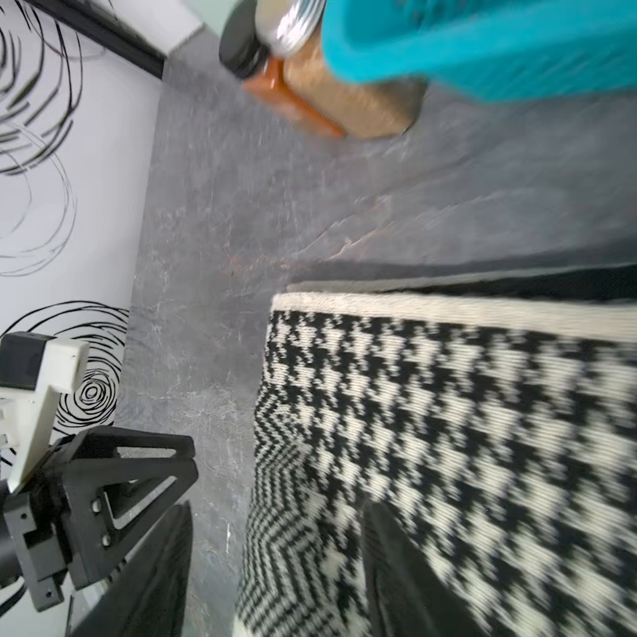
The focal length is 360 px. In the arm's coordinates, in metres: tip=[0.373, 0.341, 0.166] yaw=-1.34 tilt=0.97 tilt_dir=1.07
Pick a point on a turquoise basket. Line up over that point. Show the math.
Turquoise basket: pixel (505, 49)
Where the gripper would land: (466, 447)
Offset right in the picture ≈ 0.045 m
Offset up in the picture ≈ 0.134 m
Picture right, in the arm's axes = (cos(yaw), sin(yaw)) = (cos(-1.34), sin(-1.34)) = (0.229, -0.973)
Picture up, in the arm's axes = (-sin(yaw), cos(yaw)) = (0.973, 0.229)
Move = offset right × picture right + offset up × picture up = 0.045 × (0.229, -0.973) + 0.134 × (0.973, 0.229) = (0.141, -0.013) m
Goal = tip + move = (0.373, 0.341) + (0.141, -0.013) = (0.514, 0.328) m
Length of the move = √(0.141² + (-0.013)²) = 0.142 m
Already lined up (within 0.02 m)? 0.142 ≥ 0.02, so no
